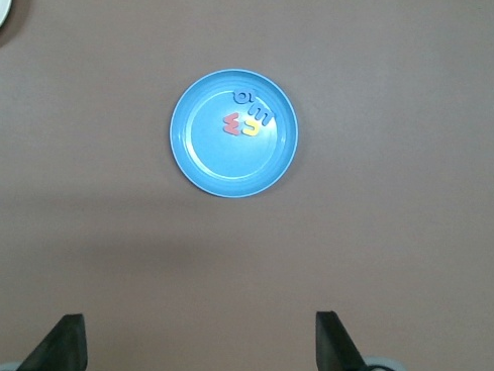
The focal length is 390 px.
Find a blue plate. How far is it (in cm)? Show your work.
Pixel: (232, 132)
Endpoints: (170, 133), (297, 133)
Size in pixels = 297 - 170 = 127 px
Actual size ≈ 19.7 cm
Distance from the camera = focal length × actual size / size in pixels = 390 × 19.7 / 127 = 60.5 cm
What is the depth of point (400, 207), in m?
0.63
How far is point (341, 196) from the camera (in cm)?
63.0
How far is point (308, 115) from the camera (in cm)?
62.2
